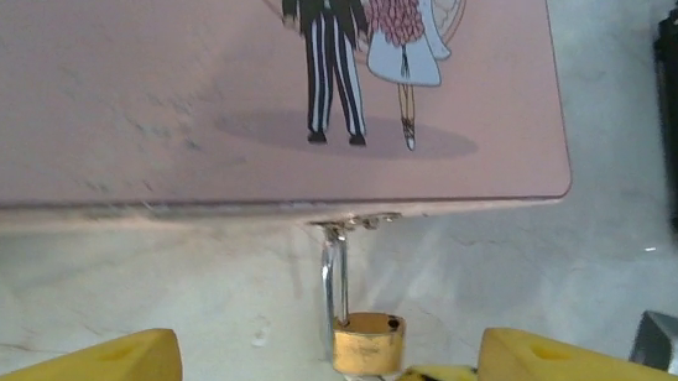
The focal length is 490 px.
The axial distance from the jaws to the brass padlock is 8.2 centimetres.
The lateral offset of the brass padlock from the gripper fingertips is 1.5 centimetres right.
